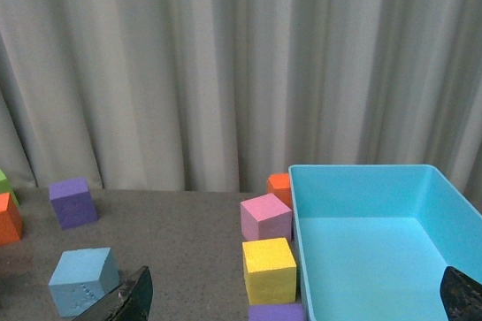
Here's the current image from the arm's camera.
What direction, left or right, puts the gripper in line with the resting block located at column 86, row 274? Left.
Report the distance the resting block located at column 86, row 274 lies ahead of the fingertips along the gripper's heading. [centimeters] Roughly 23.8 centimeters.
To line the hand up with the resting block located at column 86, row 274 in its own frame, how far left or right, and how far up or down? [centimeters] Left by 21.7 centimeters, then down by 21.9 centimeters.
